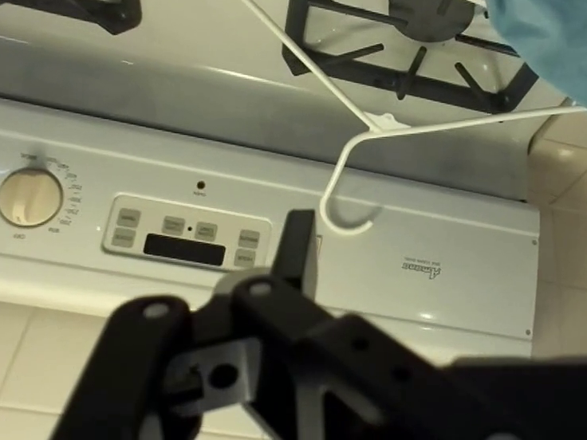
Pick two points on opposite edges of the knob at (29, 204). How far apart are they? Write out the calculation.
Real size ≈ 5.3 cm
Endpoints: (29, 168), (29, 226)
Size in the image = 226 - 168 = 58 px
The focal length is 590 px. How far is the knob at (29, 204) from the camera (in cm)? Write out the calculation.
Depth = focal length × real size / size in the image = 590 × 5.3 / 58 = 53.9 cm
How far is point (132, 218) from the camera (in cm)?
53.9
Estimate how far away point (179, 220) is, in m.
0.549
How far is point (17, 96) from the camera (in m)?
0.594
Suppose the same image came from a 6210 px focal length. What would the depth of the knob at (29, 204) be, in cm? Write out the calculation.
Depth = focal length × real size / size in the image = 6210 × 5.3 / 58 = 567.5 cm
